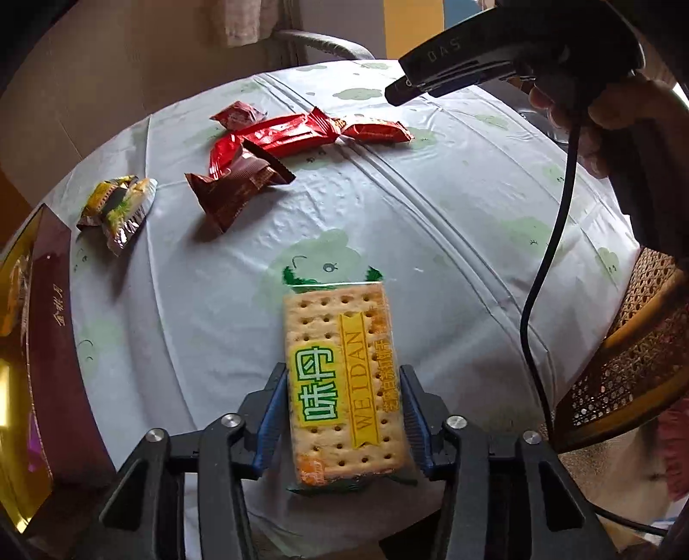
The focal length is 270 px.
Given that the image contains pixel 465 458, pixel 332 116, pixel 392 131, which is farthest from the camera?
pixel 332 116

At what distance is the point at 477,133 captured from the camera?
0.804 ft

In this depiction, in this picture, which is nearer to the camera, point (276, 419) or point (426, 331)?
point (276, 419)

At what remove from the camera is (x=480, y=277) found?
15.4cm

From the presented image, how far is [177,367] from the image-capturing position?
0.403 ft

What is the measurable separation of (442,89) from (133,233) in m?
0.28

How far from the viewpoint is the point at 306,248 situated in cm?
15.7

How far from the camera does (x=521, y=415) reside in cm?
11.9

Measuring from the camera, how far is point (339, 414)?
10.0 centimetres

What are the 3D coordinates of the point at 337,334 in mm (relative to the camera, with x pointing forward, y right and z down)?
(116, -2, 15)

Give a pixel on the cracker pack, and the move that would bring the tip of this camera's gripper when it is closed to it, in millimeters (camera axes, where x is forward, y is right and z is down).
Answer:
[342, 379], offset (-24, 1, -2)

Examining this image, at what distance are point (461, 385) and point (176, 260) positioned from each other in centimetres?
19.1

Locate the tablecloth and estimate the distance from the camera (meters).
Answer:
(452, 241), 0.165 meters

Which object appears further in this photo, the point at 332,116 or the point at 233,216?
the point at 332,116

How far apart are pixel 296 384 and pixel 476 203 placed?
0.620 ft

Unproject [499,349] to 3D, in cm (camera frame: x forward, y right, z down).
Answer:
(13.5, 9.3, 2.9)

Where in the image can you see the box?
[52,345]

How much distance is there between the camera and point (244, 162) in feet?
0.50

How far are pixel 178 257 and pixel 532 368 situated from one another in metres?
0.24

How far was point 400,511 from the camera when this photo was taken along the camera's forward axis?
3.86 inches
